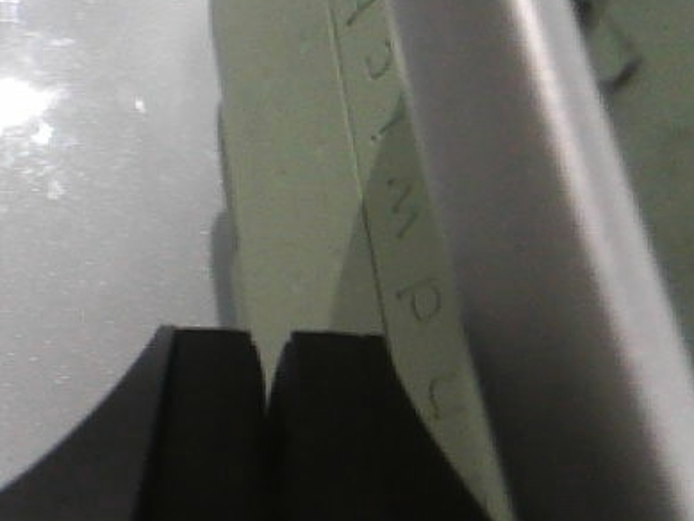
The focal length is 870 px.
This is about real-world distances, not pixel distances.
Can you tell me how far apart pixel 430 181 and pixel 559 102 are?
0.02 metres

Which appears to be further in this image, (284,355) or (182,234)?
(182,234)

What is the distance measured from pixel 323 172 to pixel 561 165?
0.10m

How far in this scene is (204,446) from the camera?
91mm

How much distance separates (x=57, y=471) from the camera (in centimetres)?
8.0

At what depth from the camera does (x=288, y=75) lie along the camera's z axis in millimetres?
198

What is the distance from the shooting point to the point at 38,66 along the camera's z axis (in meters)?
0.31

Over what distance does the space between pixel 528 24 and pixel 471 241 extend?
24mm

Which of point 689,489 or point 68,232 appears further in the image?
point 68,232

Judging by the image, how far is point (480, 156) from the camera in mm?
96

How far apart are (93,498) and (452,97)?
57mm

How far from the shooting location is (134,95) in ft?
1.05

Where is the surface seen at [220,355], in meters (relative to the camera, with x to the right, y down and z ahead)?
(-0.016, 0.012, 0.109)

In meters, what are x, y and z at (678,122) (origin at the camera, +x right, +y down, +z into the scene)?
(0.049, -0.021, 0.134)

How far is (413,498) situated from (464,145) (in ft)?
0.13

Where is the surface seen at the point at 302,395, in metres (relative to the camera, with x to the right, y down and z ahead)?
(-0.005, 0.015, 0.101)

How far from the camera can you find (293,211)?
0.20 metres

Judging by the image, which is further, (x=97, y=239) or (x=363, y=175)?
(x=97, y=239)

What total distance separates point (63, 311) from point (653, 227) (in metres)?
0.21

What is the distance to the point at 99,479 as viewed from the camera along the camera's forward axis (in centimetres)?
7.9

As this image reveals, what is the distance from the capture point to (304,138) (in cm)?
19.2

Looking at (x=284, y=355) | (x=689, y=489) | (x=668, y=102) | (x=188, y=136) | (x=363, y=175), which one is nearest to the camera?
(x=689, y=489)

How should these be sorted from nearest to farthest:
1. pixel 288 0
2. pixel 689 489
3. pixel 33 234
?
pixel 689 489, pixel 288 0, pixel 33 234
